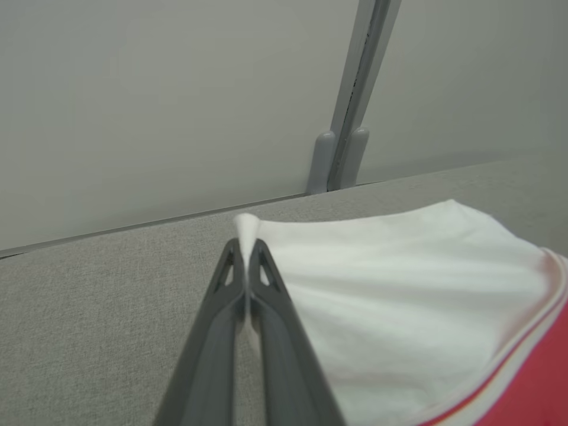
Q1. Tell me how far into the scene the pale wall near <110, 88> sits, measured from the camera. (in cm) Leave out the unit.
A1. 39.4

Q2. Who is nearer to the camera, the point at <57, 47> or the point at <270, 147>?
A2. point at <57, 47>

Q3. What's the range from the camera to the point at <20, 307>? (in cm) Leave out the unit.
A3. 18.8

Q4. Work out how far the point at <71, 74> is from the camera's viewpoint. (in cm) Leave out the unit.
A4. 36.4

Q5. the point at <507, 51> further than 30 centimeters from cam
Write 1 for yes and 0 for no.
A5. 1

